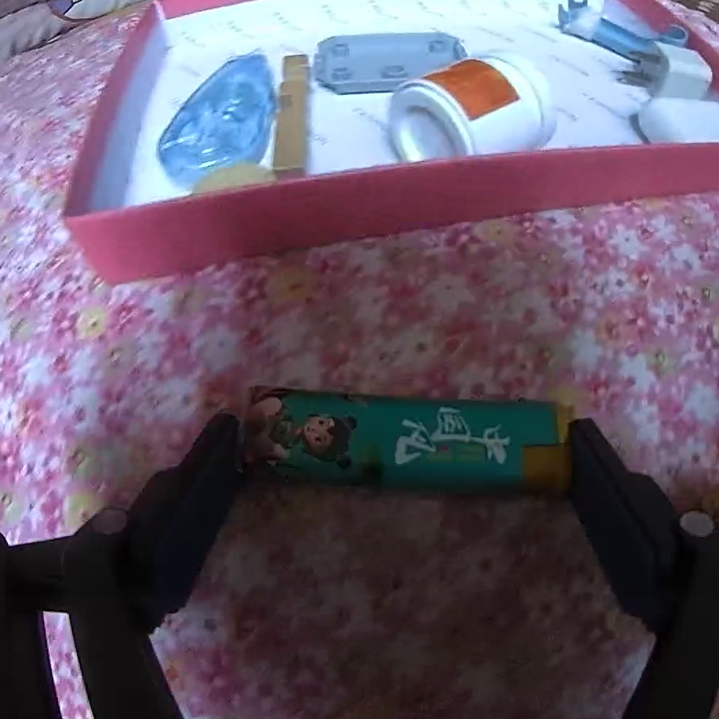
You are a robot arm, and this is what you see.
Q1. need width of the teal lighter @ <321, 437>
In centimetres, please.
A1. 2.0 cm

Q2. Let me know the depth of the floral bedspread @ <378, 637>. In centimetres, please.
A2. 9.0 cm

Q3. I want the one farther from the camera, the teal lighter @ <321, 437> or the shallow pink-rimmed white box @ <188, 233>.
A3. the shallow pink-rimmed white box

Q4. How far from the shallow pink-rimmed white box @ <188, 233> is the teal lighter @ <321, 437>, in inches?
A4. 2.8 in

